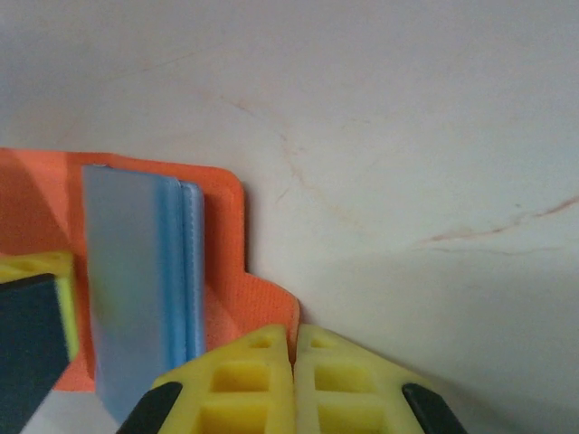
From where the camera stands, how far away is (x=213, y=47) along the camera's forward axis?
104 millimetres

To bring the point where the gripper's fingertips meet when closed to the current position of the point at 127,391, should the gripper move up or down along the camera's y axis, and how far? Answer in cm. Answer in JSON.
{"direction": "down", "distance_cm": 2.7}

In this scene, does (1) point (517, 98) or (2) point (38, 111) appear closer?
(1) point (517, 98)

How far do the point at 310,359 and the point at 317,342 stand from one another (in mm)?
10

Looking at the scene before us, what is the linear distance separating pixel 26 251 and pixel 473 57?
169 millimetres

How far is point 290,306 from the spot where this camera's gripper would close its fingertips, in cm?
1.0

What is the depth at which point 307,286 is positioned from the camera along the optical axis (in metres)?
0.097

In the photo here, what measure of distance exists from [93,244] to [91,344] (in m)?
0.047

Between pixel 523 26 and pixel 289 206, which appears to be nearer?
pixel 523 26

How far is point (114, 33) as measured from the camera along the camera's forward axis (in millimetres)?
127

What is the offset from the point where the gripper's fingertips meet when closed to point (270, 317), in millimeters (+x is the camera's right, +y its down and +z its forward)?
(-6, -5, 6)

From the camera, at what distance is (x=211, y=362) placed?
0.072 metres

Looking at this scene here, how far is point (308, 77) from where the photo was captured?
3.48 inches

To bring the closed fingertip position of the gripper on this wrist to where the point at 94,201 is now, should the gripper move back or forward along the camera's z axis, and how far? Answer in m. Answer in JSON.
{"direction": "forward", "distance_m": 0.025}

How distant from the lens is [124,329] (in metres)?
0.116

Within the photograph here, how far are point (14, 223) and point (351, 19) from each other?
0.488ft

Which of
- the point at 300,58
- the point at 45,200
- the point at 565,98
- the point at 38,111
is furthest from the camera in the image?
the point at 38,111

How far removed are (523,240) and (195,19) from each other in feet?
0.342

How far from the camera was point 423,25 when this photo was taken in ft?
0.239

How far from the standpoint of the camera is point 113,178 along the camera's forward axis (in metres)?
0.108

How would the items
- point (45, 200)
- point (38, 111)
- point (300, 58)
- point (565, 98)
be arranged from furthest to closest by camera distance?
point (38, 111) → point (45, 200) → point (300, 58) → point (565, 98)

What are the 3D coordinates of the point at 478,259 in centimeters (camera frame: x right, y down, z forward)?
(3.9, 0.9, 7.3)

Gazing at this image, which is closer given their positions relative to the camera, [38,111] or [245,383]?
[245,383]

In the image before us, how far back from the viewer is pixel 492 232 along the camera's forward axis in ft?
0.233

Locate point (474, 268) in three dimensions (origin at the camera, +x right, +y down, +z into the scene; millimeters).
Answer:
(39, 11, 74)

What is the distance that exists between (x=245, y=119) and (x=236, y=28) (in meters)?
0.025

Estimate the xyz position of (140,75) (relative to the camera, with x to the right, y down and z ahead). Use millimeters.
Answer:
(-51, -49, 123)
